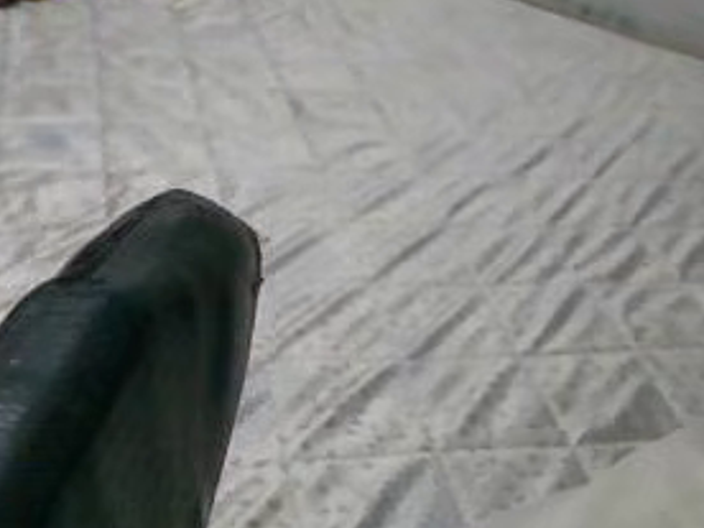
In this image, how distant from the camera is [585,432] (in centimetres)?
71.4

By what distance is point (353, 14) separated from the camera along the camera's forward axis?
1397 millimetres

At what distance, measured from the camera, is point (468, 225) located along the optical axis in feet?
3.085

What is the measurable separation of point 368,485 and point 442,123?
1.812ft

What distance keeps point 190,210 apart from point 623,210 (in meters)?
0.943

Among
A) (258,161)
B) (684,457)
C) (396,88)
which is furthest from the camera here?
(396,88)

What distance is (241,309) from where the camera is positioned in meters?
0.099

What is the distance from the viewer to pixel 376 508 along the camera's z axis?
0.642 metres

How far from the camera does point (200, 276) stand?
0.287 ft

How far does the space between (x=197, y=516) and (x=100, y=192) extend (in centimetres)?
86.7

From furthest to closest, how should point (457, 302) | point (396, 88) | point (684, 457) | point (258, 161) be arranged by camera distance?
point (396, 88) > point (258, 161) > point (457, 302) > point (684, 457)

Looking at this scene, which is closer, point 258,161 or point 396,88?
point 258,161

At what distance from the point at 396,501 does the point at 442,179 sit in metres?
0.429

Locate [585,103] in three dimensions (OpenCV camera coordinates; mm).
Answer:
(280, -193, 1214)

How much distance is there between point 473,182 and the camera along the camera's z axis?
101.0cm

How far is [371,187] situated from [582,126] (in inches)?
12.13

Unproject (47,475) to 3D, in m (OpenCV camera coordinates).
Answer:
(-0.017, 0.012, 0.064)

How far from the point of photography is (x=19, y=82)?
1108 millimetres

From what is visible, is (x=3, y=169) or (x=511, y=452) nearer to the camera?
(x=511, y=452)

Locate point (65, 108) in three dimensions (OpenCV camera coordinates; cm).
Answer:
(-27.6, -15.4, 106.9)

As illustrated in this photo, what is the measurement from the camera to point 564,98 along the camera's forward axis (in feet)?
4.012

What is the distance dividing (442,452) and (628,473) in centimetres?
20.5

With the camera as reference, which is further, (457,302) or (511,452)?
(457,302)
